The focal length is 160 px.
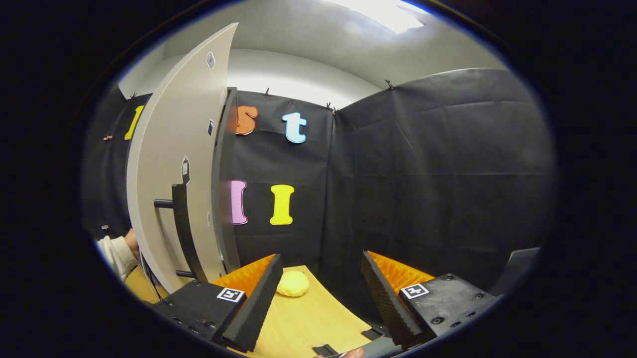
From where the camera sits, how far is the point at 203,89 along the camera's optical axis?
0.167 metres

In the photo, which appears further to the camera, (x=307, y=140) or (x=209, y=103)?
(x=307, y=140)

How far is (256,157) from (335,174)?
0.497 meters

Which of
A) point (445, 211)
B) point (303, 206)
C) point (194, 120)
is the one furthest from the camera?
point (303, 206)

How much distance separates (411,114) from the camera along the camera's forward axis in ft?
1.817

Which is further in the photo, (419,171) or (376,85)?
(376,85)

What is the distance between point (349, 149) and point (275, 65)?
1129 mm

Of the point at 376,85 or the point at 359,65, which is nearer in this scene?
the point at 359,65

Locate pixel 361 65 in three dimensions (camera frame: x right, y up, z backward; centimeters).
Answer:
(49.1, 157.1, -135.9)

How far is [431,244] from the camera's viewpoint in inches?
17.71

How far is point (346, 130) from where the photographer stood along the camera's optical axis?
0.946 m

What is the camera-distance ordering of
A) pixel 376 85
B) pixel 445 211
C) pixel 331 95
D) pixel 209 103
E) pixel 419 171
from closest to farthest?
pixel 209 103 → pixel 445 211 → pixel 419 171 → pixel 331 95 → pixel 376 85

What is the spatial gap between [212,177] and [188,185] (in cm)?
17.0

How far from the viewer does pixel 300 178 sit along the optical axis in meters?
0.992

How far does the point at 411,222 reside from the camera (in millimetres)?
543

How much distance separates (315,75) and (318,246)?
1.671 metres

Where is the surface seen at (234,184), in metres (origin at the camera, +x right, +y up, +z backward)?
(-0.475, -0.011, -0.808)

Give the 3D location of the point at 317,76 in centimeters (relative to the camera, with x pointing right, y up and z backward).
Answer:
(-1.6, 115.4, -120.9)

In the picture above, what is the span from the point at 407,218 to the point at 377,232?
17.9 cm

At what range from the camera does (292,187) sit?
3.189ft

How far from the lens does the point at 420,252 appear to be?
481mm

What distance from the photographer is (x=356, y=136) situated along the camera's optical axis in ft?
2.831

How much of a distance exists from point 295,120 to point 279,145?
0.232 meters
